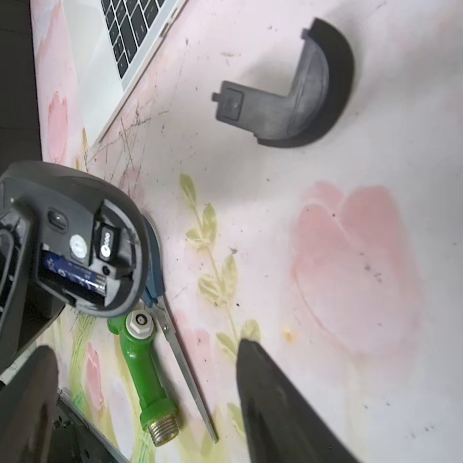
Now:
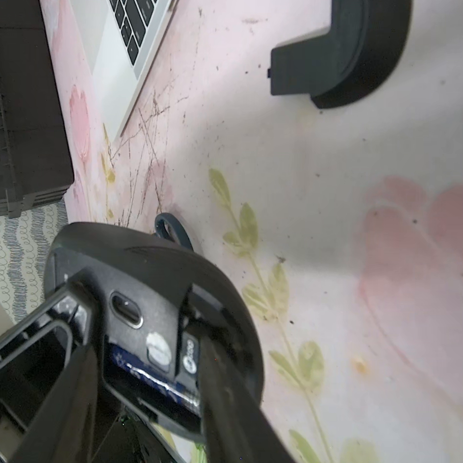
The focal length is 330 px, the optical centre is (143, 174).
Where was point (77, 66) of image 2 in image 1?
[62, 75]
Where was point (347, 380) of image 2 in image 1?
[277, 349]
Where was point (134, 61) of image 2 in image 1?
[122, 75]
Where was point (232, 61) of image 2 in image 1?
[210, 84]
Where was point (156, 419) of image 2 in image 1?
moved
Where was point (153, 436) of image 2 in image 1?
[93, 436]
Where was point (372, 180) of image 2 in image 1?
[307, 184]
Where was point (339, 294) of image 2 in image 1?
[277, 277]
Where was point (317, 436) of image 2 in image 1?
hidden
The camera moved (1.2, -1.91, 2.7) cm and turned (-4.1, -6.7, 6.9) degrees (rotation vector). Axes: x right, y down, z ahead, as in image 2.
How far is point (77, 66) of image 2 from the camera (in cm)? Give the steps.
Match in image 1: (62, 75)
Lens distortion: small, but non-square pixels can throw off triangulation
Depth by eye ~ 47.1 cm
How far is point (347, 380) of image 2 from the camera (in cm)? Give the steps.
Match in image 1: (277, 349)
Lens distortion: small, but non-square pixels can throw off triangulation
Depth by eye ~ 14.1 cm
